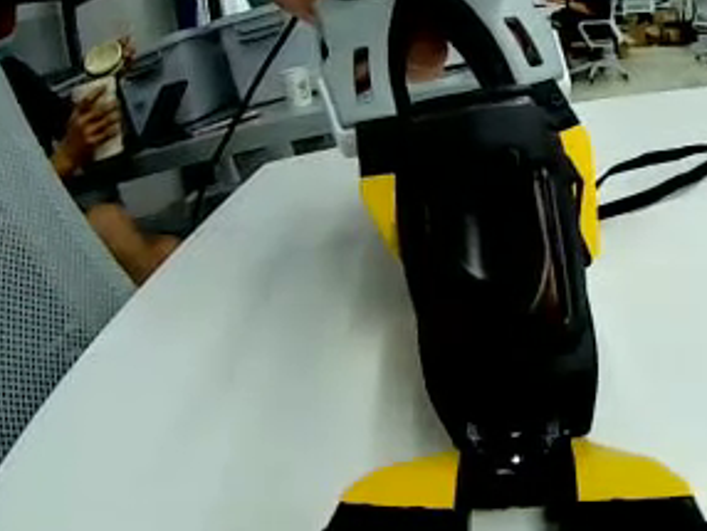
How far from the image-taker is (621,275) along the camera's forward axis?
0.607 ft

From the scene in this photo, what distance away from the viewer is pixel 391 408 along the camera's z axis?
0.529ft

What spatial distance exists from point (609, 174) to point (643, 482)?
22.7cm

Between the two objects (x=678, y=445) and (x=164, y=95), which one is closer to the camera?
(x=678, y=445)

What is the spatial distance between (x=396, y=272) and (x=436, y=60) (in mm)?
97

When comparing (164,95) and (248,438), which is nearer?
(248,438)

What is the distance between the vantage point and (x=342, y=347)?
0.199m

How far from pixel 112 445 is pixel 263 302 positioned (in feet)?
0.336

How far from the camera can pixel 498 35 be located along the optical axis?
18.8 cm

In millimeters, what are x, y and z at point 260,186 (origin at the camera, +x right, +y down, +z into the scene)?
(-81, -64, 442)

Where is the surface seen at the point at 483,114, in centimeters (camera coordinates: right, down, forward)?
(3.1, -3.7, 12.1)

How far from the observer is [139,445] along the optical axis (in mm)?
174

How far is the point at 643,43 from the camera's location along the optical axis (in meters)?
4.225

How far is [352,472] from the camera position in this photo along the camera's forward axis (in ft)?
0.463

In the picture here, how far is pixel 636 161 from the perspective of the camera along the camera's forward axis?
0.251m

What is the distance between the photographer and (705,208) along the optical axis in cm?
20.9

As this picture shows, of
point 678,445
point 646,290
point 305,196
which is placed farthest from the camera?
point 305,196

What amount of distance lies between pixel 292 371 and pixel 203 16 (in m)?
2.864

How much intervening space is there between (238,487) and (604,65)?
4351mm

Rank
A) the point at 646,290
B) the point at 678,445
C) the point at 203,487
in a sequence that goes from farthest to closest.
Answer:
the point at 646,290 > the point at 203,487 > the point at 678,445

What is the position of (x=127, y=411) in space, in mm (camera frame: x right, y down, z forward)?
(-96, 59, 195)

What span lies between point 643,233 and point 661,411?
11.2 centimetres
